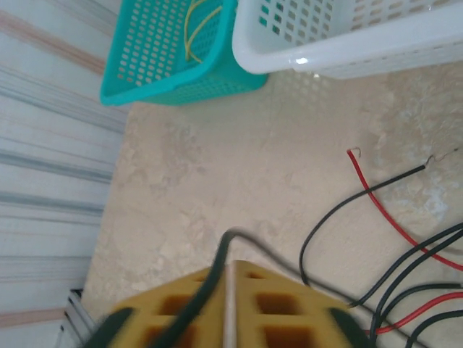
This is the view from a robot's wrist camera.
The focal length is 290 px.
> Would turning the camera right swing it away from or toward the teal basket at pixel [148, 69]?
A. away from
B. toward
A. away from
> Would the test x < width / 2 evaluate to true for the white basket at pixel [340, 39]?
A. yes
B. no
B. no
